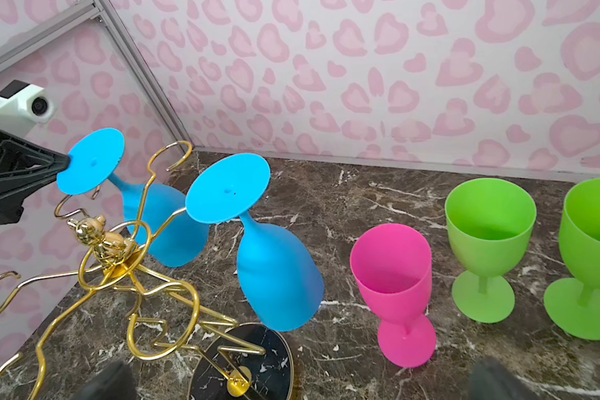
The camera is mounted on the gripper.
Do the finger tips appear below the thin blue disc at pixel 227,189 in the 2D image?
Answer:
Yes.
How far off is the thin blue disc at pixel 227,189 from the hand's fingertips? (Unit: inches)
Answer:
8.4 inches.
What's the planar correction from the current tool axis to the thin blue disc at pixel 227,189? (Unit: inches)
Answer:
2.3 inches to the left, then 2.0 inches down.
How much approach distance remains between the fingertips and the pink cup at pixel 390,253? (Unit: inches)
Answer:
10.2 inches.
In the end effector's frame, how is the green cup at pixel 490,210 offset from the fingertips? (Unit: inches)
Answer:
8.9 inches to the right, then 4.8 inches down, then 11.1 inches forward.
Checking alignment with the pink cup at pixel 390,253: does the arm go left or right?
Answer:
Right.
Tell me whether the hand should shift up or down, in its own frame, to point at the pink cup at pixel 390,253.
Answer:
Down.
